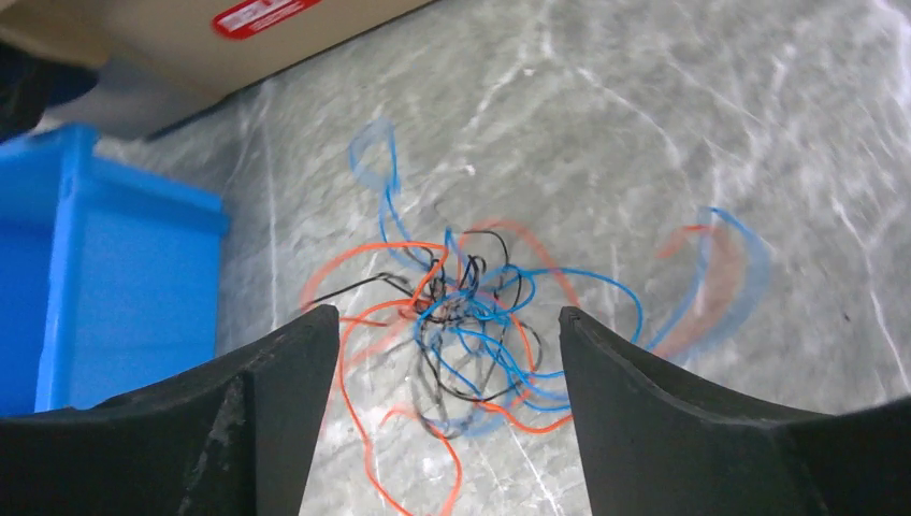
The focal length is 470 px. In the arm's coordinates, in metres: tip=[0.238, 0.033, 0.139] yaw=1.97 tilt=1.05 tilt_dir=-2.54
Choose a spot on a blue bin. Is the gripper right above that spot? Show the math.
Blue bin: at (112, 231)
Going straight down, the gripper lands at: (531, 319)
Offset right in the image ≈ -0.230 m
Offset up in the image ≈ 0.051 m
Image right, in the arm's axes = (cos(yaw), sin(yaw)) = (cos(1.97), sin(1.97)) = (-0.389, 0.921)
Image up, in the arm's axes = (-sin(yaw), cos(yaw)) = (-0.921, -0.389)
Move = offset right × image right + offset up × image up = -0.230 × (-0.389, 0.921) + 0.051 × (-0.921, -0.389) = (0.042, -0.232) m
Target = tip + move = (0.238, 0.033) + (0.042, -0.232) = (0.280, -0.199) m
Distance to move = √(0.042² + (-0.232)²) = 0.236 m
Lined up (within 0.02 m)? 0.236 ≥ 0.02, so no
